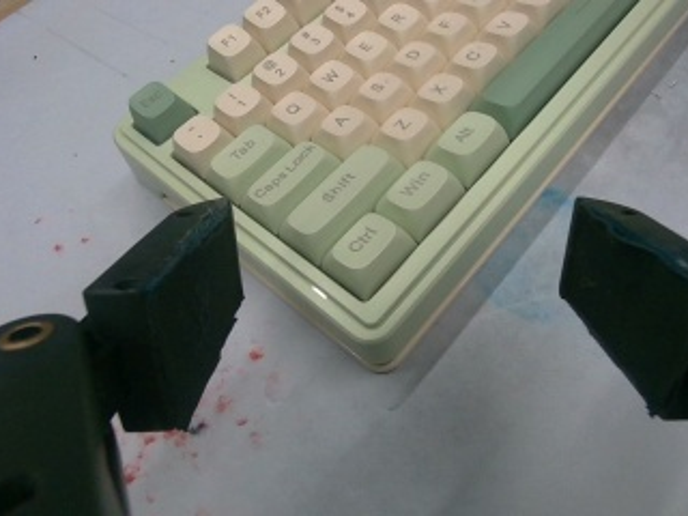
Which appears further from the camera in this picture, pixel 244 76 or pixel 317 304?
pixel 244 76

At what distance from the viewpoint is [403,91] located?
157 millimetres

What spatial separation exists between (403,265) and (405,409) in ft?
0.134

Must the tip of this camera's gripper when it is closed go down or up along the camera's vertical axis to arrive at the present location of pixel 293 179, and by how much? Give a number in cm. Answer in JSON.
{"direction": "up", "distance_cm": 2.0}

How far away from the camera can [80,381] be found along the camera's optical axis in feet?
0.210

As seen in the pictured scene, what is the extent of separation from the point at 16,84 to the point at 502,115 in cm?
28.7

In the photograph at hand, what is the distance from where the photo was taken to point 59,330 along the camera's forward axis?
74mm

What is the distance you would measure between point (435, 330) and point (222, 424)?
0.231 ft

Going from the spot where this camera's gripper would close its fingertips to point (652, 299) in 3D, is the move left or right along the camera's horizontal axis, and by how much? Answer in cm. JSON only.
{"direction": "right", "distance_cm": 4.0}

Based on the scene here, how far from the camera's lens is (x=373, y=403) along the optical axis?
0.442 feet

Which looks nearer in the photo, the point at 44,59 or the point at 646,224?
the point at 646,224

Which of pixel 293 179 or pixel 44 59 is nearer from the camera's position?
pixel 293 179

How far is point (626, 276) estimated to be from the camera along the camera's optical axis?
0.082 meters

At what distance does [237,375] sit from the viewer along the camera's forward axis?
0.151 meters

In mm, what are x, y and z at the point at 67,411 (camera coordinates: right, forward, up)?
(-34, 59, -19)

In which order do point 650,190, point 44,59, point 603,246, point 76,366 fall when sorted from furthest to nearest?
point 44,59 → point 650,190 → point 603,246 → point 76,366

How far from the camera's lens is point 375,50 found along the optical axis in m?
0.169

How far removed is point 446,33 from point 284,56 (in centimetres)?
5.9

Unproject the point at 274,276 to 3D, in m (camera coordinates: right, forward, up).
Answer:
(-0.021, 0.146, -0.006)

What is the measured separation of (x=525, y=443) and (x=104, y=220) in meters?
0.184

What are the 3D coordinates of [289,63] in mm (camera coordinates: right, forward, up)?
(-20, 172, 71)

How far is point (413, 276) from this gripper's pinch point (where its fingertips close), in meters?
0.024

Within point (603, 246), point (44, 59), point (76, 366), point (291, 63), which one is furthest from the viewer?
point (44, 59)

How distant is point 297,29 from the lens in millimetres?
191

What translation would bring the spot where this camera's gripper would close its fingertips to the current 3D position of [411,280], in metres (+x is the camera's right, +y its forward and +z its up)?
(0.006, 0.020, -0.011)

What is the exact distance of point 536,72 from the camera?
147 mm

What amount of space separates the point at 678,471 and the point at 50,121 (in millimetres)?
306
